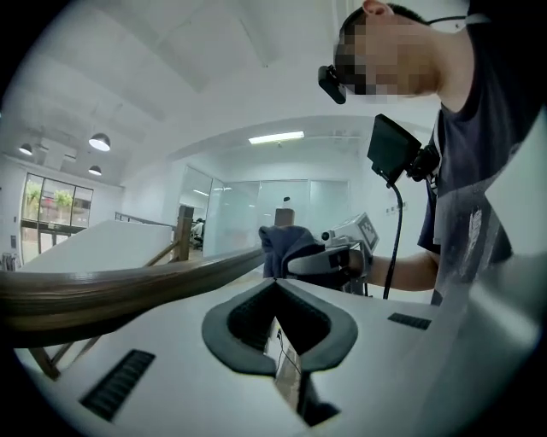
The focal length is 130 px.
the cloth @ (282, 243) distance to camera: 0.18 m.
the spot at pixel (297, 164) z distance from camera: 3.06 m.
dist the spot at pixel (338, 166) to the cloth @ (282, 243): 3.23 m.
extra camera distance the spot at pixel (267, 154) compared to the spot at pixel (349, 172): 0.62 m.
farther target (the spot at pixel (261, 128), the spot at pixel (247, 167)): The spot at pixel (247, 167).
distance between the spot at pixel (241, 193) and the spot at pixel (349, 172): 2.79 m.
